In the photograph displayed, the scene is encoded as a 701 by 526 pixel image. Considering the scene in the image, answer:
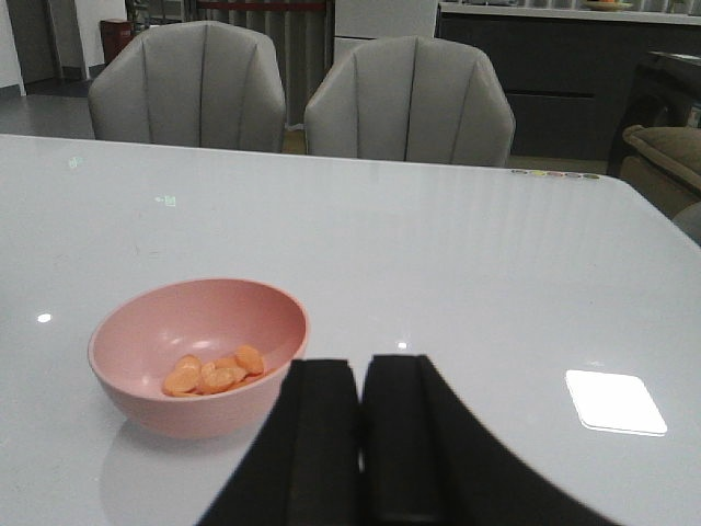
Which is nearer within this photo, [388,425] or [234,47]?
[388,425]

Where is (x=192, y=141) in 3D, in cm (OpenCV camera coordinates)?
(-40.8, -28.5, 142.2)

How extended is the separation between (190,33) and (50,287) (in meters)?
1.062

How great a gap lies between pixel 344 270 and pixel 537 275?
199 millimetres

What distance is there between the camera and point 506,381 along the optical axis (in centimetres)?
40.4

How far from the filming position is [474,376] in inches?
16.07

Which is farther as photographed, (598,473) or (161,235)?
(161,235)

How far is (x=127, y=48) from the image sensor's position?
53.00 inches

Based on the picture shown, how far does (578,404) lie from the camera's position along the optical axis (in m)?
0.386

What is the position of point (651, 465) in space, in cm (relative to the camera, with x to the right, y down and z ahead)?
(18.9, 13.3, 33.8)

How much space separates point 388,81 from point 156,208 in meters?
0.798

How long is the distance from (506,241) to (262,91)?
0.850 meters

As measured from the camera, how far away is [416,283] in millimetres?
534

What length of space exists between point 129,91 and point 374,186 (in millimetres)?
851

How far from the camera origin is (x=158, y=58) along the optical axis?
1361 mm

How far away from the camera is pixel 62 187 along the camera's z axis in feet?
2.394

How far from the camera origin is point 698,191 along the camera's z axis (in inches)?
49.75

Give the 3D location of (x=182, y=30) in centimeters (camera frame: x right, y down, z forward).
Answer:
(-41.6, -55.4, 136.8)

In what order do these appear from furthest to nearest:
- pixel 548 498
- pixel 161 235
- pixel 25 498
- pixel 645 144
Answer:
pixel 645 144, pixel 161 235, pixel 25 498, pixel 548 498

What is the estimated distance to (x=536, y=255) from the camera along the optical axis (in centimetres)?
60.2

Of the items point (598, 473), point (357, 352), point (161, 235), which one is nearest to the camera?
point (598, 473)

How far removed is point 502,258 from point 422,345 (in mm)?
200

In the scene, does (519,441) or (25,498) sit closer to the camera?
(25,498)
